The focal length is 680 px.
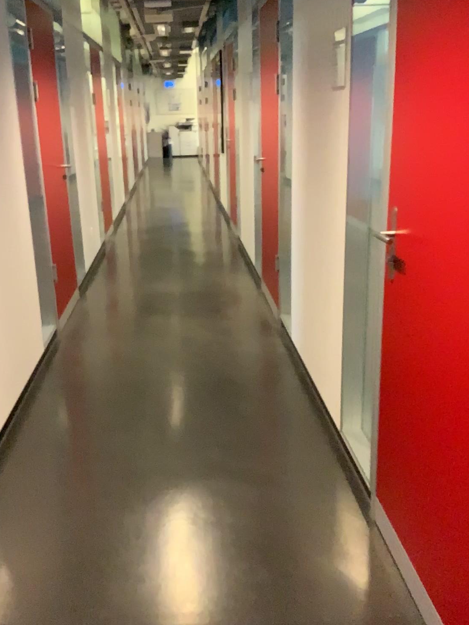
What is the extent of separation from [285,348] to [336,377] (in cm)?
123

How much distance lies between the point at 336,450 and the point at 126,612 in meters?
1.25

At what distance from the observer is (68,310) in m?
4.95

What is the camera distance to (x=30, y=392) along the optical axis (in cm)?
361

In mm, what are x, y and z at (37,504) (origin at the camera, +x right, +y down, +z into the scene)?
(-750, 730, 2569)

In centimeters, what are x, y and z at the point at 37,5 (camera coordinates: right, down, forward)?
(-121, -190, 416)

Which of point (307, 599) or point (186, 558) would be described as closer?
point (307, 599)

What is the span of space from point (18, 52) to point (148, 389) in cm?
207

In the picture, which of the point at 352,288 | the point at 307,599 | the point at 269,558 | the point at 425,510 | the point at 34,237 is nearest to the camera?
the point at 425,510

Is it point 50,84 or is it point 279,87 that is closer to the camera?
point 279,87

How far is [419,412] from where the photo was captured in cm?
194

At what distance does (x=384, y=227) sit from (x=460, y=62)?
725 millimetres

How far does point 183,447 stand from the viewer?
119 inches

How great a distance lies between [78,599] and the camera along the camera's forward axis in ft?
6.79

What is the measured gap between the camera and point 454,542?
5.55 feet

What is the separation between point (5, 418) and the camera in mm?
3161

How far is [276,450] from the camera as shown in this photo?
2.98 m

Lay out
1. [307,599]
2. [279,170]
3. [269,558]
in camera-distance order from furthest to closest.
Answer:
[279,170], [269,558], [307,599]

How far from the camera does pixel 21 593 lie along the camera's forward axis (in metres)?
2.09

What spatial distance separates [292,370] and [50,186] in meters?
1.98

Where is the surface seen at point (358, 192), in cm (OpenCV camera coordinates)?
(47, -45, 259)

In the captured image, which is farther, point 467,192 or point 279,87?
point 279,87

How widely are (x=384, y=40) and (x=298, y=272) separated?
4.58 ft
